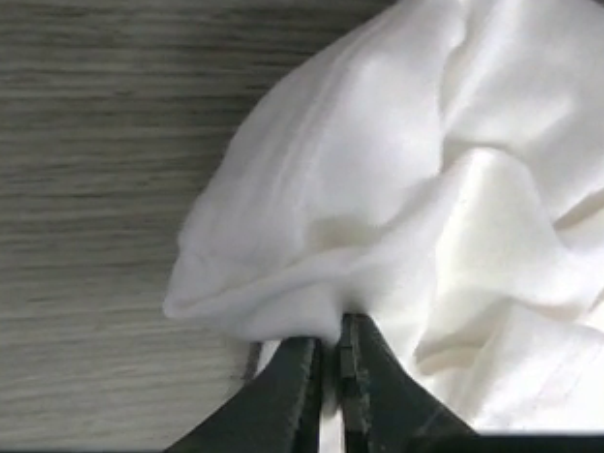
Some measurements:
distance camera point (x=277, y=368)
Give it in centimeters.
That's 10.9 centimeters.
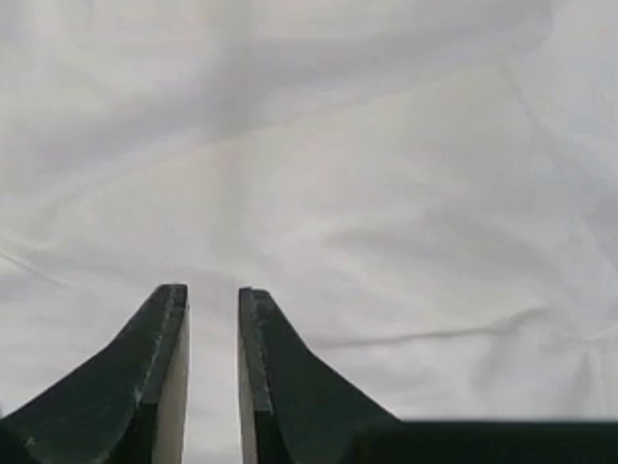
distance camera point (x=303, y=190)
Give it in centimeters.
That's 23.8 centimeters.
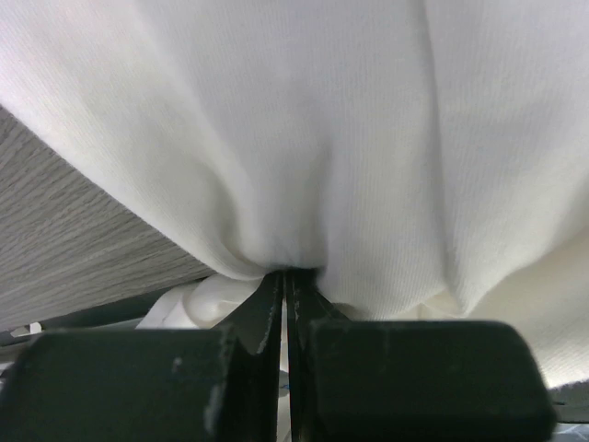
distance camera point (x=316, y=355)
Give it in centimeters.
That's 3.6 centimeters.
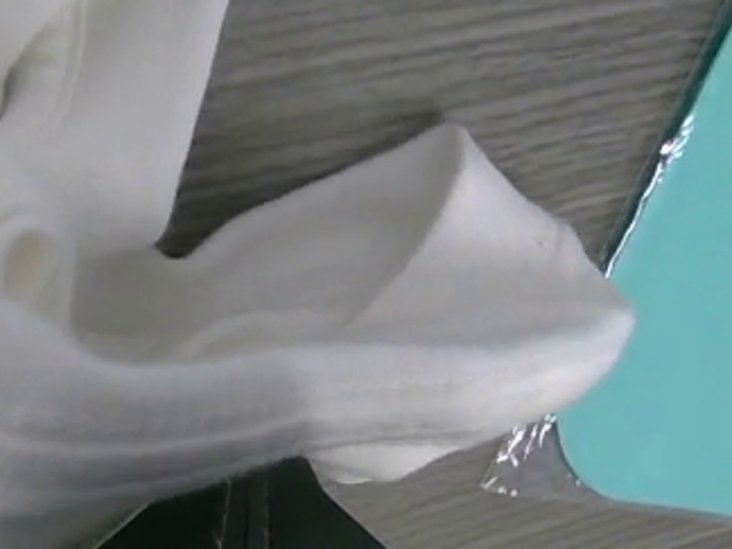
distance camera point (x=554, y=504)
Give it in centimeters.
That's 18.9 centimeters.
